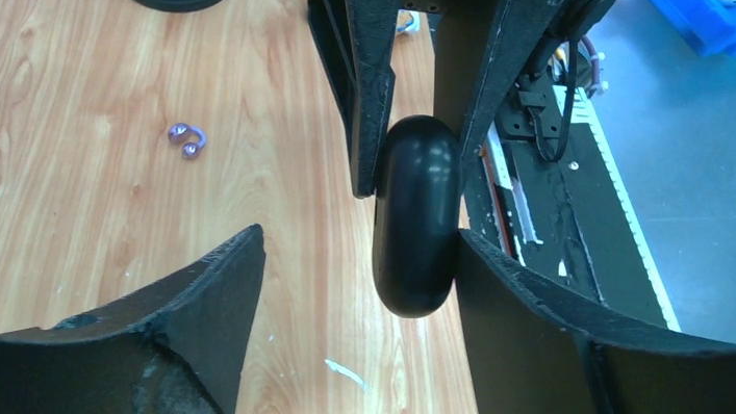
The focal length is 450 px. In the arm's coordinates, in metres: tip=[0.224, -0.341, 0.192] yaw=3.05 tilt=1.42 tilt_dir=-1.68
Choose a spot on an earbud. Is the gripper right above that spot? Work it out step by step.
Earbud: pixel (180, 131)
Where the gripper would land: (319, 344)
Gap right in the picture ≈ -0.117 m
Gap up in the picture ≈ 0.151 m
Picture right, in the arm's axes = (cos(yaw), sin(yaw)) = (cos(3.05), sin(3.05)) = (-0.996, 0.091)
Picture up, in the arm's axes = (-sin(yaw), cos(yaw)) = (-0.091, -0.996)
Move = gap right · picture right + gap up · picture up = -0.117 · (-0.996, 0.091) + 0.151 · (-0.091, -0.996) = (0.103, -0.161) m
Goal = tip + move = (0.224, -0.341) + (0.103, -0.161) = (0.327, -0.502) m
Distance to move = √(0.103² + (-0.161)²) = 0.191 m
Lined up (within 0.02 m)? 0.191 ≥ 0.02, so no
